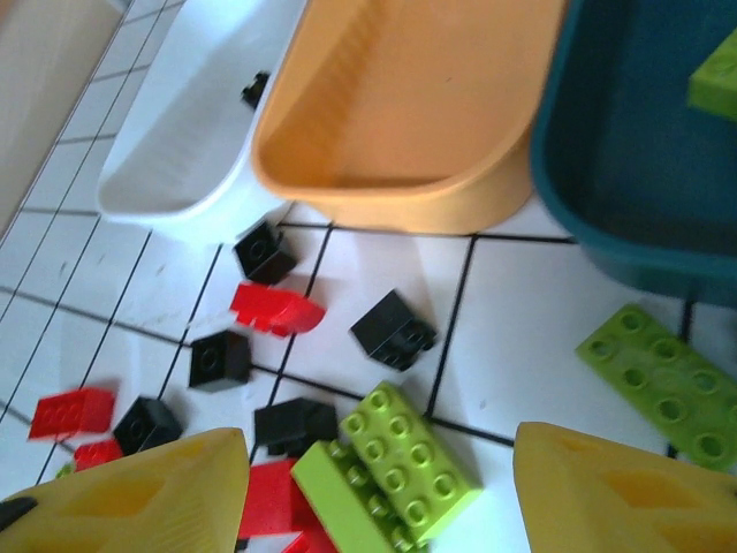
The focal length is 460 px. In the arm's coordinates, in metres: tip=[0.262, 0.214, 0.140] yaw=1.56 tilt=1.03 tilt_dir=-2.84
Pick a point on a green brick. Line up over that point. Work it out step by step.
Green brick: pixel (669, 383)
Spot straight below the gripper: (519, 485)
Error right in the picture ≈ 0.065 m
Error up in the picture ≈ 0.032 m
Picture right, in the arm's axes = (cos(yaw), sin(yaw)) = (cos(1.56), sin(1.56)) = (0.011, 1.000)
Picture up, in the arm's axes = (-sin(yaw), cos(yaw)) = (-1.000, 0.011)
Move = error right × picture right + error up × picture up = 0.065 × (0.011, 1.000) + 0.032 × (-1.000, 0.011) = (-0.031, 0.065) m
Target = tip + move = (0.262, 0.214) + (-0.031, 0.065) = (0.231, 0.279) m
Length of the move = √((-0.031)² + 0.065²) = 0.072 m
Lined up to begin with (within 0.02 m)? 0.072 ≥ 0.02, so no
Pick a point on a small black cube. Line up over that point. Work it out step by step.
Small black cube: pixel (389, 333)
Spot straight below the gripper: (519, 485)
Error right in the picture ≈ -0.042 m
Error up in the picture ≈ 0.067 m
Picture right, in the arm's axes = (cos(yaw), sin(yaw)) = (cos(1.56), sin(1.56)) = (0.011, 1.000)
Picture up, in the arm's axes = (-sin(yaw), cos(yaw)) = (-1.000, 0.011)
Move = error right × picture right + error up × picture up = -0.042 × (0.011, 1.000) + 0.067 × (-1.000, 0.011) = (-0.067, -0.041) m
Target = tip + move = (0.262, 0.214) + (-0.067, -0.041) = (0.195, 0.173) m
Length of the move = √((-0.067)² + (-0.041)²) = 0.079 m
Lined up to begin with (within 0.02 m)? 0.079 ≥ 0.02, so no
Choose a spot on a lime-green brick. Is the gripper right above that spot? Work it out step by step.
Lime-green brick: pixel (351, 507)
Spot straight below the gripper: (519, 485)
Error right in the picture ≈ -0.065 m
Error up in the picture ≈ -0.007 m
Picture right, in the arm's axes = (cos(yaw), sin(yaw)) = (cos(1.56), sin(1.56)) = (0.011, 1.000)
Picture up, in the arm's axes = (-sin(yaw), cos(yaw)) = (-1.000, 0.011)
Move = error right × picture right + error up × picture up = -0.065 × (0.011, 1.000) + (-0.007) × (-1.000, 0.011) = (0.006, -0.065) m
Target = tip + move = (0.262, 0.214) + (0.006, -0.065) = (0.268, 0.149) m
Length of the move = √(0.006² + (-0.065)²) = 0.065 m
Lined up (within 0.02 m)? 0.065 ≥ 0.02, so no
